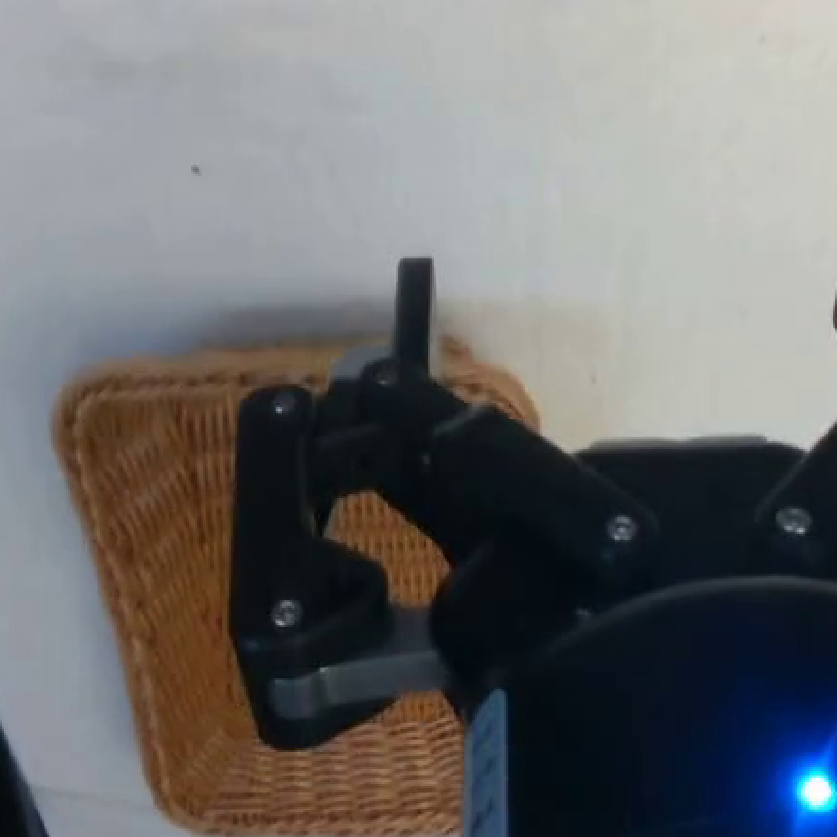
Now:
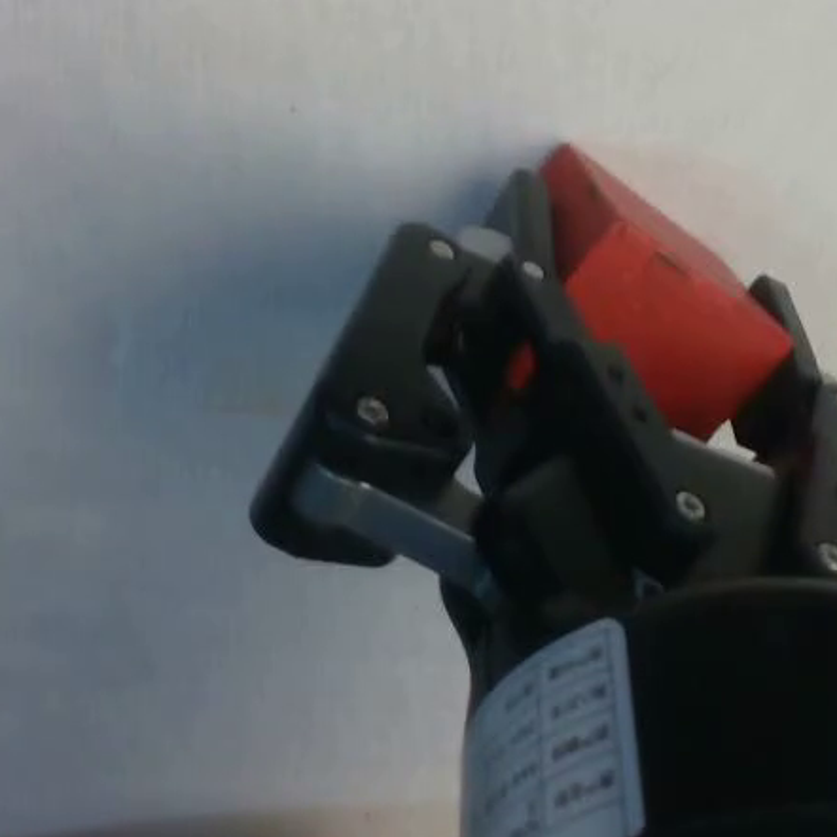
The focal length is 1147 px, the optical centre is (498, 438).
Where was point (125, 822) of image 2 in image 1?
[322, 301]
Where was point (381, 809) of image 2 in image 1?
[496, 307]
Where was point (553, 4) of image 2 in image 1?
out of view
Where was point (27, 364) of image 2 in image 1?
out of view
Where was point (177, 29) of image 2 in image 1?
out of view
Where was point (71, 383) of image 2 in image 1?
out of view
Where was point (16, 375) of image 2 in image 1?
out of view
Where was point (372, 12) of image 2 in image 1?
out of view
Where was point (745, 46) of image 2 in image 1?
out of view
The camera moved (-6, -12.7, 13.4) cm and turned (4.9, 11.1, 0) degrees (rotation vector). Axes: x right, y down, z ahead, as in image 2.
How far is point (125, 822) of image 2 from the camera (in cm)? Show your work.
In image 1: (322, 301)
Lens distortion: small
Corrected for the turn = (322, 301) rotated by (-4.9, -11.1, 0) degrees = (86, 396)
Disparity in y = 396 − 822 = -426 px
Pixels from centre = 396 − 438 = -42 px
Depth = (focal length × move down − pixels from centre × move ahead) ÷ disparity = (1147 × (-12.7) − (-42) × 13.4) ÷ (-426) = (-14566.9 − (-562.8)) ÷ (-426) = -14004.1 ÷ (-426) = 32.9 cm
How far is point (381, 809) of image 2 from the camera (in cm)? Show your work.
In image 1: (496, 307)
Lens distortion: small
Corrected for the turn = (496, 307) rotated by (-4.9, -11.1, 0) degrees = (271, 404)
Disparity in y = 404 − 809 = -405 px
Pixels from centre = 404 − 438 = -34 px
Depth = (focal length × move down − pixels from centre × move ahead) ÷ disparity = (1147 × (-12.7) − (-34) × 13.4) ÷ (-405) = (-14566.9 − (-455.6)) ÷ (-405) = -14111.3 ÷ (-405) = 34.8 cm
